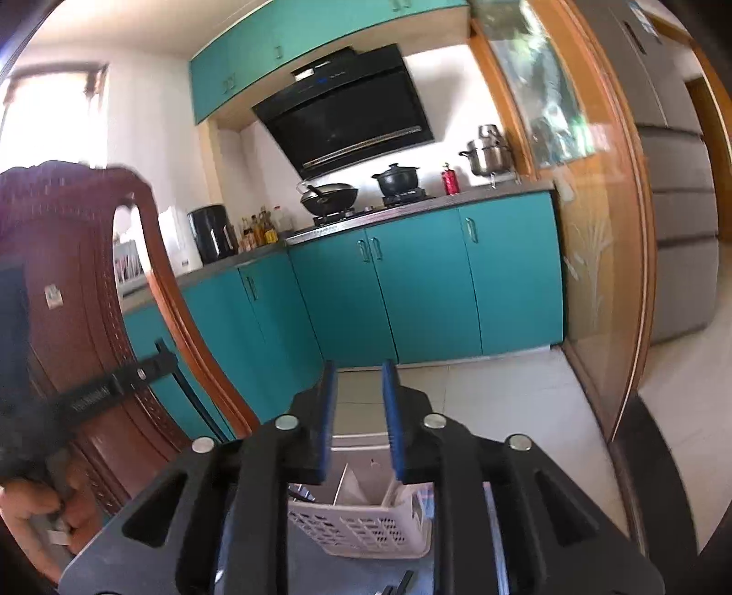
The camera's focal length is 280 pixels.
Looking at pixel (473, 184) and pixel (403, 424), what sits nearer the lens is pixel (403, 424).
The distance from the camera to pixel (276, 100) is 1.3 m.
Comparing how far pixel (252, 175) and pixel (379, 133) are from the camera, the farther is pixel (252, 175).
